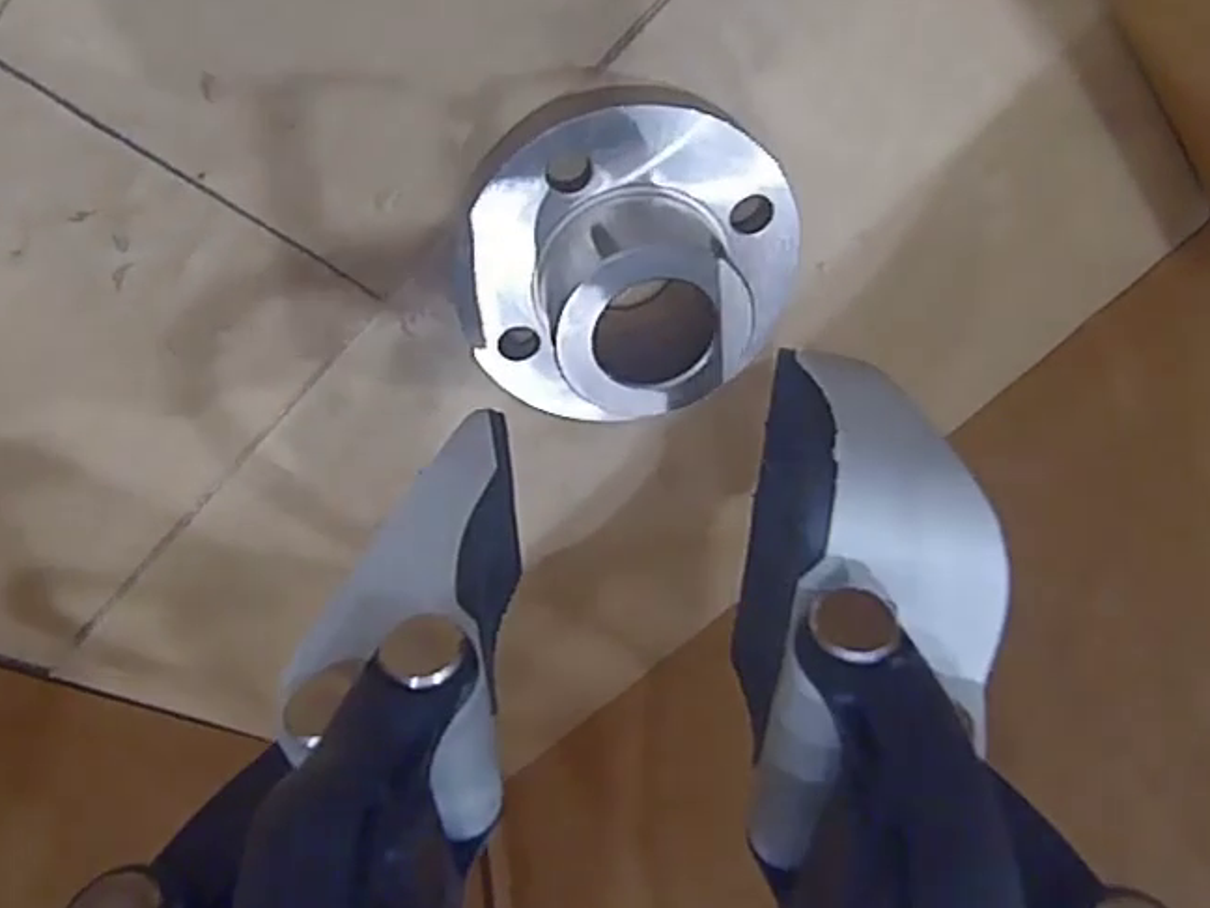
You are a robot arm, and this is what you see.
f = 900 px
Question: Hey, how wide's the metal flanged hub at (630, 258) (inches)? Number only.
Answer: 2.1

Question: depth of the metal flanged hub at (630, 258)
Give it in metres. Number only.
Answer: 0.132

